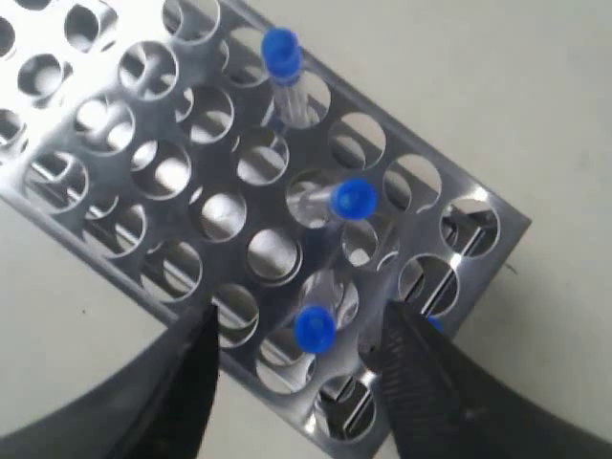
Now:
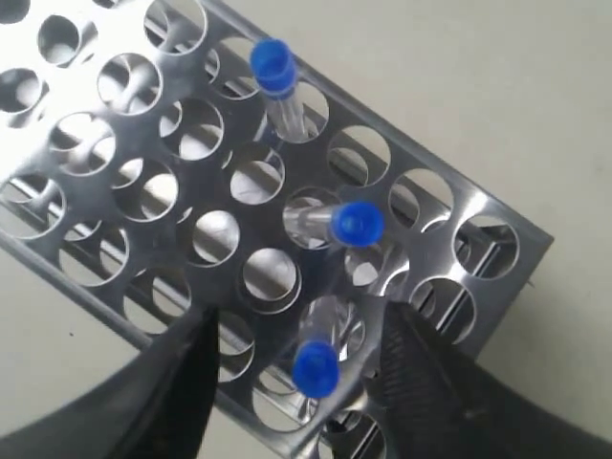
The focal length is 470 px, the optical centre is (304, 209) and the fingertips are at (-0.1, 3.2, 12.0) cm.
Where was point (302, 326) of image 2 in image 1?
[302, 298]
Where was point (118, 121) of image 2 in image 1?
[137, 105]
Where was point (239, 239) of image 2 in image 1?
[246, 217]
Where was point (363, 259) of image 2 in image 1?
[357, 247]
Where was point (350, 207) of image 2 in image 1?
[347, 184]
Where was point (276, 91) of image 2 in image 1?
[284, 77]
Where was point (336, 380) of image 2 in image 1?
[333, 339]
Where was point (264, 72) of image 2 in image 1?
[273, 59]
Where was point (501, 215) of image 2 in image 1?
[485, 199]
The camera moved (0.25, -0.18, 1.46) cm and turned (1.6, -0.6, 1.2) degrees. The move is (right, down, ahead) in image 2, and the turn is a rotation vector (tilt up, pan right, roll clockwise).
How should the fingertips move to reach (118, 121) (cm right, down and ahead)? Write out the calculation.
Same point in image 1: (137, 105)
Lens distortion: small
With the camera's turn undone = (137, 105) rotated by (-1.6, 0.6, -1.2) degrees = (141, 122)
Disparity in x = 141 - 118 = 23 px
Pixels from centre = 141 - 304 = -163 px
Depth = (focal length * move right - pixels from centre * move ahead) / disparity = (470 * 0.25 - (-163) * 1.46) / 23 = (117.5 - (-237.98)) / 23 = 355.48 / 23 = 15.5 cm
Right of the camera = (x - centre x) * depth / focal length = (118 - 304) * 15.5 / 470 = -6.1 cm
Down from the camera = (y - centre y) * depth / focal length = (121 - 209) * 15.5 / 470 = -2.9 cm
From the fingertips = (right, down, depth) - fingertips = (-6.1, -2.9, 15.5) - (-0.1, 3.2, 12.0) = (-6.0, -6.1, 3.5) cm
Between the fingers? no
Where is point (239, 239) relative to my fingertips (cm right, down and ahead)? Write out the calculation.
Same point in image 1: (246, 217)
Lens distortion: small
With the camera's turn undone = (246, 217) rotated by (-1.6, 0.6, -1.2) degrees = (251, 231)
Disparity in x = 251 - 239 = 12 px
Pixels from centre = 251 - 304 = -53 px
Depth = (focal length * move right - pixels from centre * move ahead) / disparity = (470 * 0.25 - (-53) * 1.46) / 12 = (117.5 - (-77.38)) / 12 = 194.88 / 12 = 16.2 cm
Right of the camera = (x - centre x) * depth / focal length = (239 - 304) * 16.2 / 470 = -2.2 cm
Down from the camera = (y - centre y) * depth / focal length = (239 - 209) * 16.2 / 470 = 1.0 cm
From the fingertips = (right, down, depth) - fingertips = (-2.2, 1.0, 16.2) - (-0.1, 3.2, 12.0) = (-2.1, -2.2, 4.2) cm
Between the fingers? no
